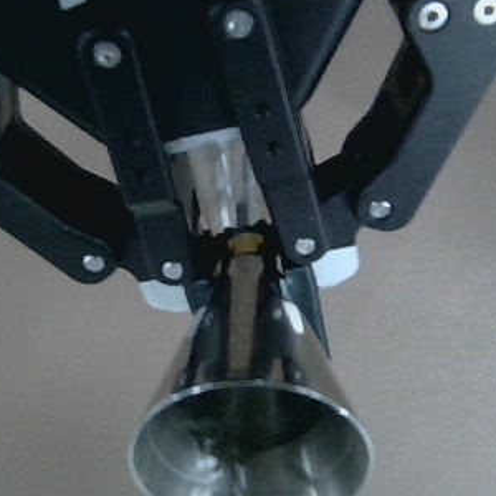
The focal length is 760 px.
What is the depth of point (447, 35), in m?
0.14
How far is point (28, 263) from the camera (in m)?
0.37
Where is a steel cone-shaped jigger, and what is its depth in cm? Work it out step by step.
Location: (250, 442)
Edge pixels: (172, 363), (369, 461)
Apparent size = √((369 − 172)² + (461 − 363)²) = 220 px
Real size ≈ 4.6 cm
Distance = focal length × real size ÷ apparent size = 760 × 4.6 ÷ 220 = 15.9 cm
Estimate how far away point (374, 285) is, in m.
0.38
